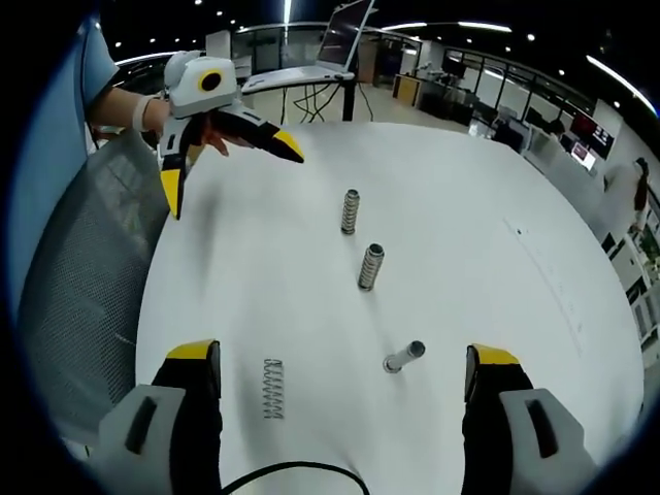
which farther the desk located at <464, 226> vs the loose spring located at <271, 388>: desk
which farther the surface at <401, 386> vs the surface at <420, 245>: surface at <420, 245>
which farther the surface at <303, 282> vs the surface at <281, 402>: surface at <303, 282>
